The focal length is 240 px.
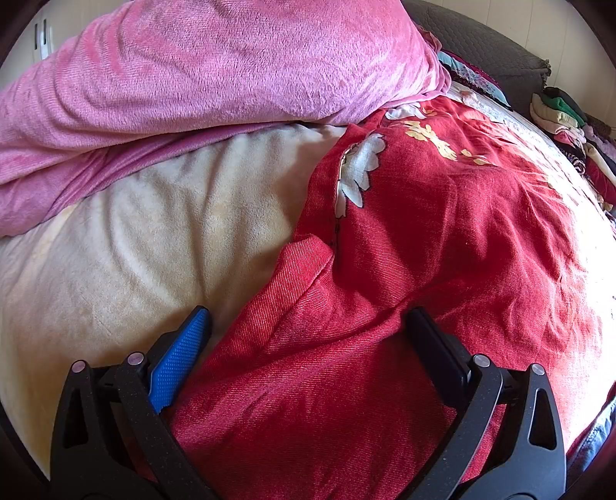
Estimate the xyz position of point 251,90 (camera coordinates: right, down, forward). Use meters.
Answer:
(-0.038, -0.104, 0.132)

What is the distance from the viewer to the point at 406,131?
0.476 feet

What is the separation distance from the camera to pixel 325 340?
3.12 inches

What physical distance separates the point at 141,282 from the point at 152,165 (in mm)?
120

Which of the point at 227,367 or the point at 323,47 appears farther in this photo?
the point at 323,47

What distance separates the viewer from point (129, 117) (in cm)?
10.1

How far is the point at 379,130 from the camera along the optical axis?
0.481 feet

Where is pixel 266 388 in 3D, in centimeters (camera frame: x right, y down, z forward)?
(-1.3, 4.6, 6.6)

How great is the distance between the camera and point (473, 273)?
94mm

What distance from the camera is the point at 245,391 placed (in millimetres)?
63

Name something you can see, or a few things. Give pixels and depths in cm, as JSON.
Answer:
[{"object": "pants", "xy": [404, 269], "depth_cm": 10.1}]

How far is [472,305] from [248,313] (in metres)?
0.095

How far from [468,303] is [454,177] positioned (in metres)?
0.072

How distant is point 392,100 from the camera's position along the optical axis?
24.5cm

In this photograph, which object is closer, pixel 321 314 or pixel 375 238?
pixel 321 314

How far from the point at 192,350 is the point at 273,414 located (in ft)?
0.139

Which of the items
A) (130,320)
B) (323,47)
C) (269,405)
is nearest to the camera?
(269,405)

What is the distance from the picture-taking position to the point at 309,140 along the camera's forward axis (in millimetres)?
194
